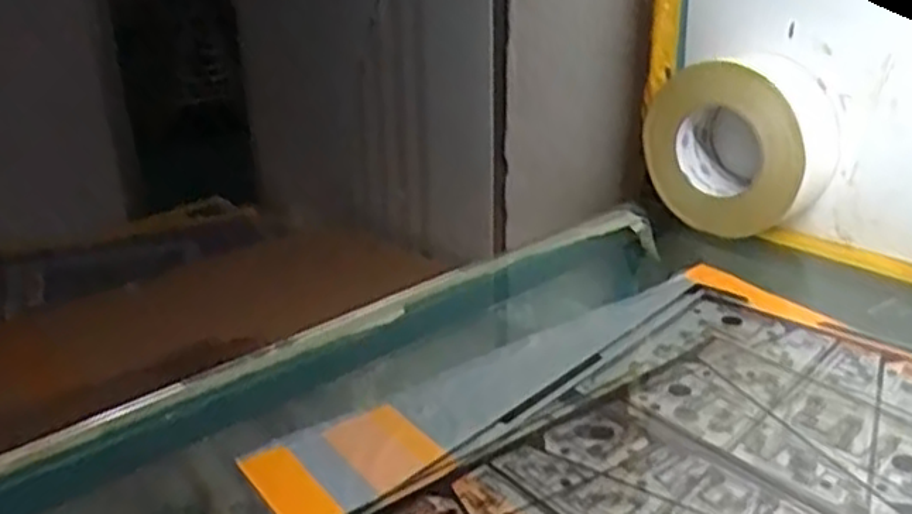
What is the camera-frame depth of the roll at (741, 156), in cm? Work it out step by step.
Edge pixels: (642, 145), (840, 145)
True size across the view ≈ 16.2 cm
Size in pixels = 840 - 642 = 198 px
Focal length ≈ 860 px
Depth = focal length * true size / size in pixels = 860 * 16.2 / 198 = 70.4 cm
